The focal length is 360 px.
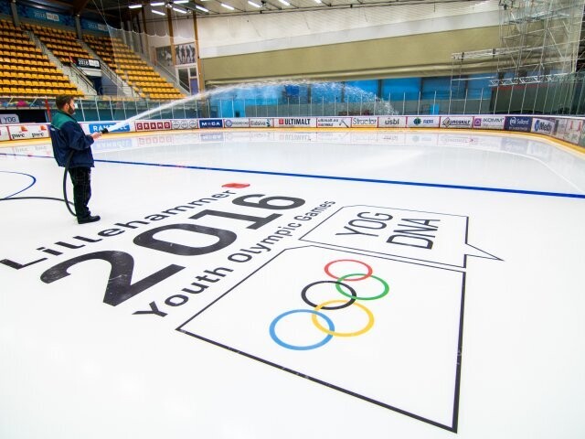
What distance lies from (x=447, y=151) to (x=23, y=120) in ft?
57.2

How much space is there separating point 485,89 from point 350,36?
27.0 ft

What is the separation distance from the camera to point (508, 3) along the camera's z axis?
16938 millimetres

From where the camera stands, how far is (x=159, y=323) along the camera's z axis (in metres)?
2.14

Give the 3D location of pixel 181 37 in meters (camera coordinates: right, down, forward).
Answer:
(-8.11, -13.25, 26.30)

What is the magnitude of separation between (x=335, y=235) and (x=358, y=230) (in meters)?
0.30

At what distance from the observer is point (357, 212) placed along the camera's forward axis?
4.29m

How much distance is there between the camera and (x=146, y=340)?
1987 millimetres

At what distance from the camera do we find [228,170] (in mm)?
7277

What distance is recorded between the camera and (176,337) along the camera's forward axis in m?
2.01

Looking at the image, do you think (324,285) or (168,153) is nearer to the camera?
(324,285)

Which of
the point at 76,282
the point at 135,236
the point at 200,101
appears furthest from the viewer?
the point at 200,101

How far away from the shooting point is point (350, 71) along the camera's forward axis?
21.7m

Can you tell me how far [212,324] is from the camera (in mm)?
2113

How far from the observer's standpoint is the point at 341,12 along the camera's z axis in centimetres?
2120

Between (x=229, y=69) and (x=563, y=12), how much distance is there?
62.0ft

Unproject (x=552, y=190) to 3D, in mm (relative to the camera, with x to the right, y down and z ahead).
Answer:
(3859, -427, 5344)

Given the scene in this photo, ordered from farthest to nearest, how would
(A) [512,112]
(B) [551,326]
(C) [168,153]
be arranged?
(A) [512,112] → (C) [168,153] → (B) [551,326]

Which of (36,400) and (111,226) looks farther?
(111,226)

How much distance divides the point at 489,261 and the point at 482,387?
1.58m

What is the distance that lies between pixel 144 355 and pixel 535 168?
313 inches

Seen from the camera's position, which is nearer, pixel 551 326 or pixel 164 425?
pixel 164 425

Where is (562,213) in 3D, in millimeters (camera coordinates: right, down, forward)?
(3191, -70, 4254)
